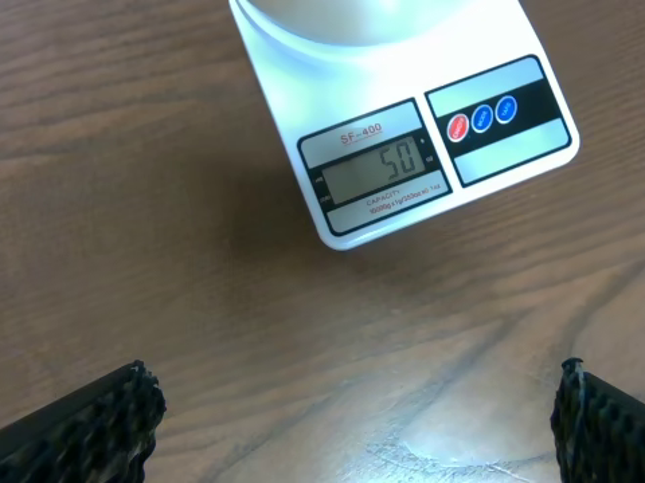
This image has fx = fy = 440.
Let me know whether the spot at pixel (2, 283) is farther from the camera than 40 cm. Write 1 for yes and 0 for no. 0
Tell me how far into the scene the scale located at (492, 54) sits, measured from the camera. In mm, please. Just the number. 232
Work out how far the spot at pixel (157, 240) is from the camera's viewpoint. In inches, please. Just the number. 9.4
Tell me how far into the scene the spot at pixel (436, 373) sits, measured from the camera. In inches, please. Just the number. 8.7
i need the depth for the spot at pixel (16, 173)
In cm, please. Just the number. 24.9
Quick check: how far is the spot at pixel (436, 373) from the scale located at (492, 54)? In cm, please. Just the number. 17.5
